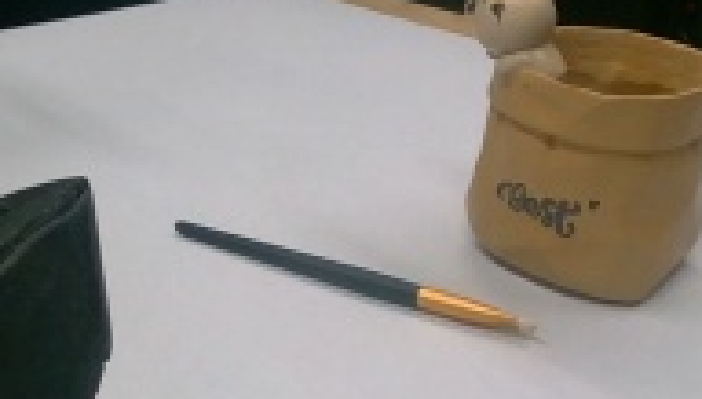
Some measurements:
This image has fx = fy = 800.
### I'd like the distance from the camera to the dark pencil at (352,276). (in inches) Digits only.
11.1

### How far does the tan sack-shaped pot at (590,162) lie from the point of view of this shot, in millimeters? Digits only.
246

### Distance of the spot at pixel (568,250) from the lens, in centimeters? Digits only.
26.3

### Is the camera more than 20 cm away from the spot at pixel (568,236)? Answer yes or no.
Yes.

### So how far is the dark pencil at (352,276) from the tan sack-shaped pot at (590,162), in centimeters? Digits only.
9.2

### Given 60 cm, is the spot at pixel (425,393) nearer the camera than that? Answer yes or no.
Yes.

